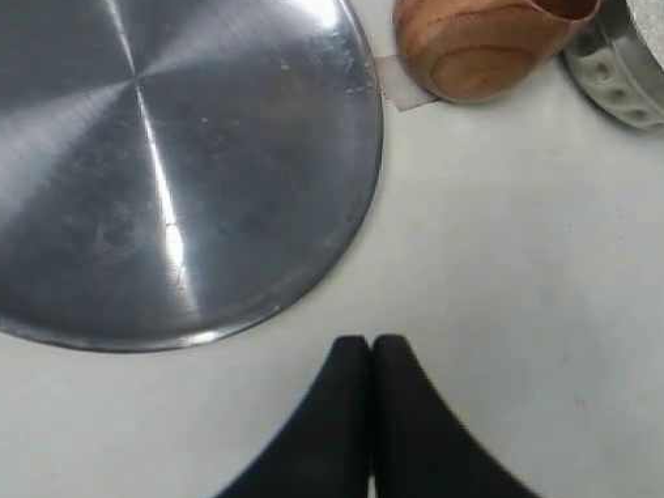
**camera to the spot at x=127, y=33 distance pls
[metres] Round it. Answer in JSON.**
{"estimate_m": 0.24}

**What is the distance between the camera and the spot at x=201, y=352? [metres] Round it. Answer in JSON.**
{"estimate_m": 0.23}

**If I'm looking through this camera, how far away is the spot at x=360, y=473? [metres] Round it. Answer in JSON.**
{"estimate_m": 0.08}

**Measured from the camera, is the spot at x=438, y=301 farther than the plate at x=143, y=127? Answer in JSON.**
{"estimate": true}

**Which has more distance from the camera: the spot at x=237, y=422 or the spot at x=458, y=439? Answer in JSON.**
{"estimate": "spot at x=237, y=422"}

